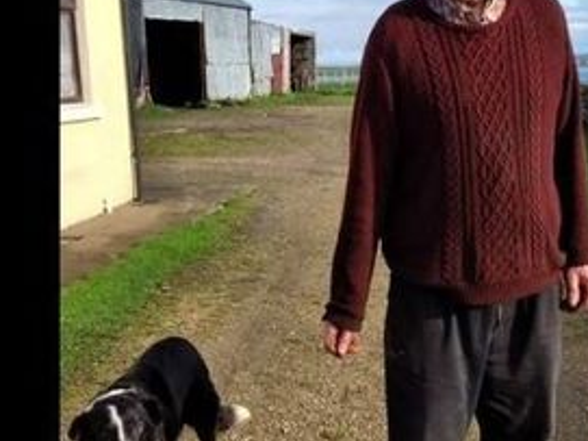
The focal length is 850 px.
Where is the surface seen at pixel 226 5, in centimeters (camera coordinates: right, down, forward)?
(-214, -685, 2735)

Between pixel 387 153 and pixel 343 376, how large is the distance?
2.91 meters

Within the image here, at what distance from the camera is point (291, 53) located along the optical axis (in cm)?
3526

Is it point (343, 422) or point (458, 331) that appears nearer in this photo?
point (458, 331)

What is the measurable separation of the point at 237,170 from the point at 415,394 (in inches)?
433

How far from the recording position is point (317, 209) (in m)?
9.97

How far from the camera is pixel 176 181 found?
39.7 ft

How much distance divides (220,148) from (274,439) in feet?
40.6

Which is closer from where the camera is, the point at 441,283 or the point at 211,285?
the point at 441,283

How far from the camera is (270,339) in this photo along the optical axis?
5.48m

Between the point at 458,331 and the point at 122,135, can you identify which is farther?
the point at 122,135

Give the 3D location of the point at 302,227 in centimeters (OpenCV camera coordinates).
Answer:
(9, 7, 896)

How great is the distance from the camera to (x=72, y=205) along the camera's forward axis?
904cm

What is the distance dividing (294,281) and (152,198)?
4284 millimetres

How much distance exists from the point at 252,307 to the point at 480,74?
428 centimetres

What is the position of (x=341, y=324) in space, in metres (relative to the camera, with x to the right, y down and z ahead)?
(0.13, 0.29, 2.33)

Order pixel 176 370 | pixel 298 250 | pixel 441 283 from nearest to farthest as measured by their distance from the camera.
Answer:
pixel 441 283
pixel 176 370
pixel 298 250

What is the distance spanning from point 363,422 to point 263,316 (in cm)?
182

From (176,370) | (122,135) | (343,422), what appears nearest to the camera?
(176,370)

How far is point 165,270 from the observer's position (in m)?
6.94

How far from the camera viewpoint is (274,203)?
10.4 metres

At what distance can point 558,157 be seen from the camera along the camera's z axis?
2.26 meters

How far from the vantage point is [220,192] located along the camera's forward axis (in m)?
11.1
